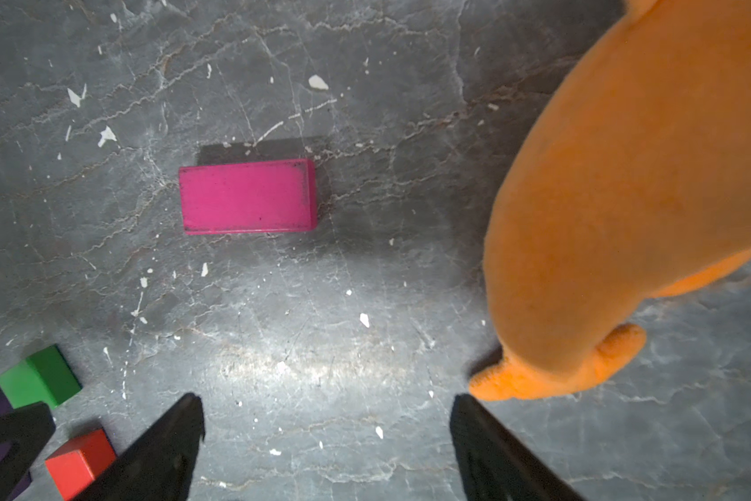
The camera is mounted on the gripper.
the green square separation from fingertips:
6.9 inches
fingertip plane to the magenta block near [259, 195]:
2.4 inches
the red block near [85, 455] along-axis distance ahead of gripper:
1.4 inches
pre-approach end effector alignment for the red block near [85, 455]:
5.5 inches left, then 3.6 inches down
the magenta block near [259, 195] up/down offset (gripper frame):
1.7 inches up
